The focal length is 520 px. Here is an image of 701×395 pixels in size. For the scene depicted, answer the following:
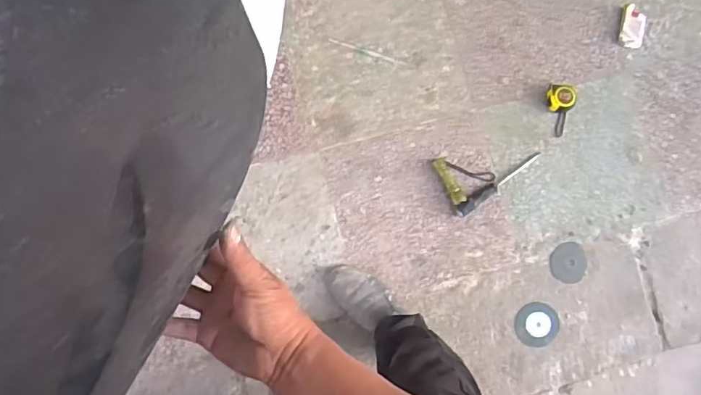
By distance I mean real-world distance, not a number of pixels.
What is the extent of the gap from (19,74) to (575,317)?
1.276 meters

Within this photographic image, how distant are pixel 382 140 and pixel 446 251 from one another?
30.6cm

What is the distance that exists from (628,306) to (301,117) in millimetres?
918

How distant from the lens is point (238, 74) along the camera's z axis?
0.294 metres

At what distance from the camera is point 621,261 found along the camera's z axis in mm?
1232

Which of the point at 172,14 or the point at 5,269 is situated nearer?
the point at 5,269

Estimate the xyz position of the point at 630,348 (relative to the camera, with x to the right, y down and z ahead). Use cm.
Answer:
(68.4, 36.8, 121.2)

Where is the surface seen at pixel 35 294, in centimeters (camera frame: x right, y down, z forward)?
(-10.3, 3.2, 17.9)

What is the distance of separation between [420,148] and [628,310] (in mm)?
646

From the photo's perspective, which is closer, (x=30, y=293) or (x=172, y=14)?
(x=30, y=293)

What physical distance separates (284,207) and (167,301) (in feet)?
2.686

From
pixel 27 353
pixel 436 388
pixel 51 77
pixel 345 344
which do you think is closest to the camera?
pixel 51 77

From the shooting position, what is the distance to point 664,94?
1.286 meters

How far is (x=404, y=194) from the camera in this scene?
1233 mm

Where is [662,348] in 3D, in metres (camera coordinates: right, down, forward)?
(0.759, 0.367, 1.200)

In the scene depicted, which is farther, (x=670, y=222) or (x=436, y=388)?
(x=670, y=222)

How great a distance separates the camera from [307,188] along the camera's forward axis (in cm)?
123.6

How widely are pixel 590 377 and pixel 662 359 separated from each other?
18.9cm

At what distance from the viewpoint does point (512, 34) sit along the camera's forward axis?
51.32 inches

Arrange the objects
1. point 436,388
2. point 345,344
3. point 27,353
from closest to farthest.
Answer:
point 27,353 < point 436,388 < point 345,344

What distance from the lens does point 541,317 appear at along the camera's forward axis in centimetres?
119.3

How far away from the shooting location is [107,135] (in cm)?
20.0

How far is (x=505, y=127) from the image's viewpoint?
1.259 meters
